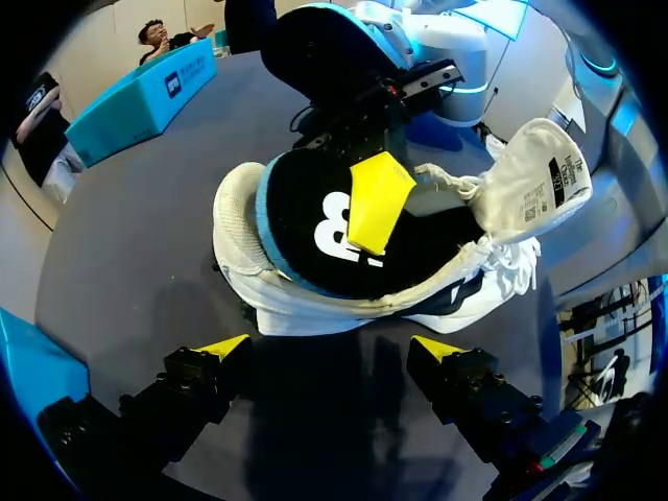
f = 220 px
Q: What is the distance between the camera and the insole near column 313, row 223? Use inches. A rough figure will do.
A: About 3 in.
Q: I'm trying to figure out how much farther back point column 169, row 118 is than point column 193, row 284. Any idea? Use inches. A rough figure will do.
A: About 5 in.
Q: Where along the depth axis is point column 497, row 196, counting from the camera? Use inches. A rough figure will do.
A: About 4 in.
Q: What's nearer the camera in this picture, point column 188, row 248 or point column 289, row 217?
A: Point column 289, row 217.
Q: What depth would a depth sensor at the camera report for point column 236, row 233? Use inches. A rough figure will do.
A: About 3 in.
